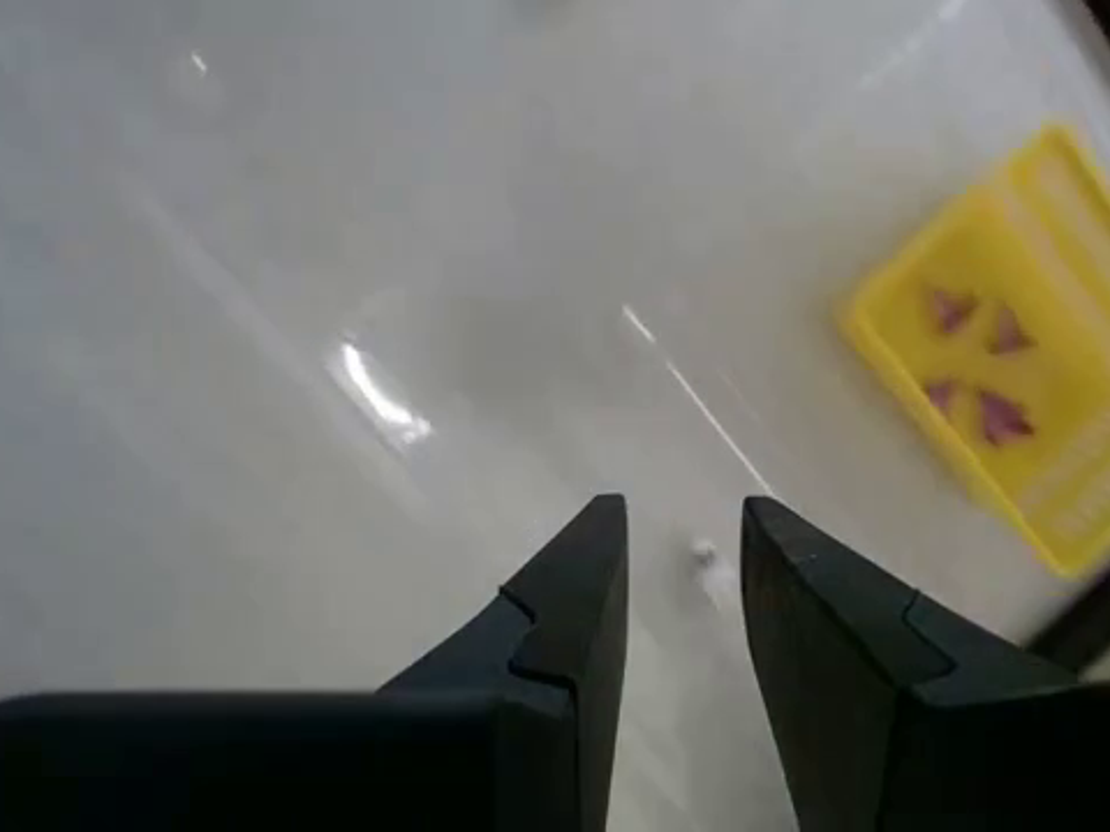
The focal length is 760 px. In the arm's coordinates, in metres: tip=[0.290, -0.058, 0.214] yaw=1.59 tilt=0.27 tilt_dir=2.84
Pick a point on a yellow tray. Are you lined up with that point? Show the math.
Yellow tray: at (1097, 498)
Spot straight below the gripper: (607, 405)
Offset right in the image ≈ 0.210 m
Offset up in the image ≈ -0.039 m
Image right, in the arm's axes = (cos(yaw), sin(yaw)) = (cos(1.59), sin(1.59)) = (-0.019, 1.000)
Image up, in the arm's axes = (-sin(yaw), cos(yaw)) = (-1.000, -0.019)
Move = offset right * image right + offset up * image up = 0.210 * (-0.019, 1.000) + (-0.039) * (-1.000, -0.019) = (0.035, 0.211) m
Goal = tip + move = (0.290, -0.058) + (0.035, 0.211) = (0.325, 0.153) m
Length of the move = sqrt(0.035^2 + 0.211^2) = 0.214 m
Lined up (within 0.02 m)? 0.214 >= 0.02, so no
